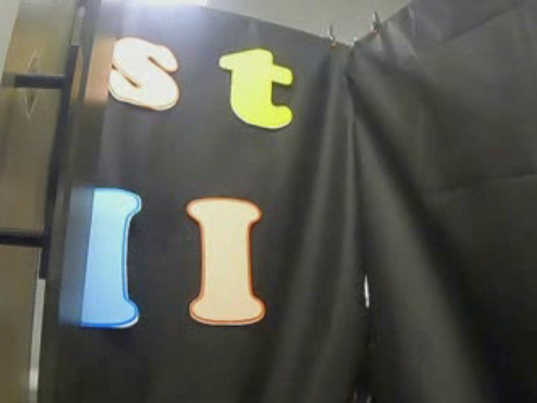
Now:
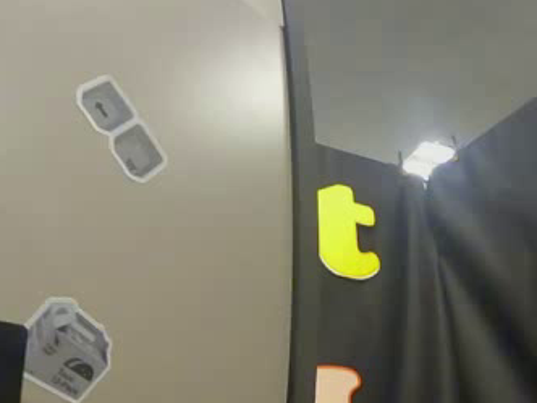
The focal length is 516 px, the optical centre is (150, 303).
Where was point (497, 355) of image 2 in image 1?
[394, 202]
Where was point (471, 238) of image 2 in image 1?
[378, 97]
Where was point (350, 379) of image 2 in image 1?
[249, 212]
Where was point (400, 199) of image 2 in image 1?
[324, 63]
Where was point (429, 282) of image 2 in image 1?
[342, 134]
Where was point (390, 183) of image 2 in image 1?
[314, 49]
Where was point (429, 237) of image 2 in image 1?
[346, 95]
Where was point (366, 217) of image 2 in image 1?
[283, 77]
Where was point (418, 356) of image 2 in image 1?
[325, 198]
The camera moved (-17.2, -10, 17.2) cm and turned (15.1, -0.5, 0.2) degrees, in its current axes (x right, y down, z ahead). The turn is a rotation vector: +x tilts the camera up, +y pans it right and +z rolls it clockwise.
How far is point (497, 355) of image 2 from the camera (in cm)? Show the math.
Same point in image 1: (394, 202)
Lens distortion: too large to triangulate
Estimated depth ~ 90.7 cm
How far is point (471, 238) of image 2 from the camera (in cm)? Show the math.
Same point in image 1: (378, 97)
Lens distortion: too large to triangulate
Estimated depth ~ 102.6 cm
